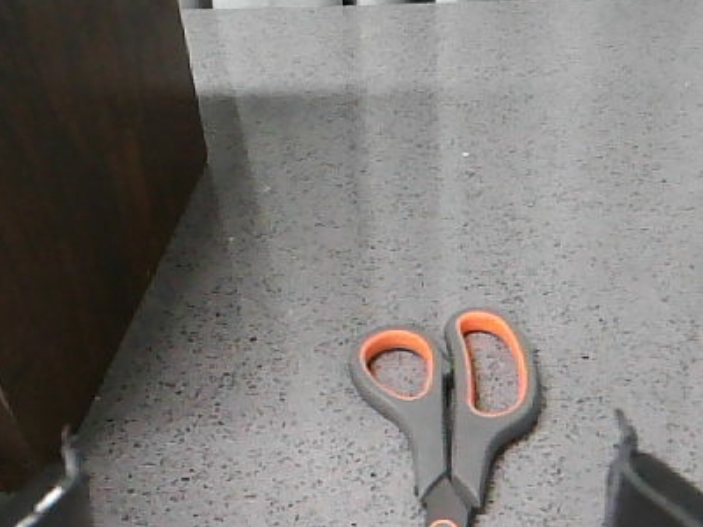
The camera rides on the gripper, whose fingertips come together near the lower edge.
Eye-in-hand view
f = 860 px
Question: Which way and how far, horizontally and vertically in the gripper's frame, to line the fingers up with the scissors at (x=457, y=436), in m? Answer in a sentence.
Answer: The sideways and vertical offset from the gripper's axis to the scissors at (x=457, y=436) is 0.043m right and 0.097m down.

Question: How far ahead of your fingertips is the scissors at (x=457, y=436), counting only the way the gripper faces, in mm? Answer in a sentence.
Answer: To be level with the scissors at (x=457, y=436), the gripper must still advance 185mm.

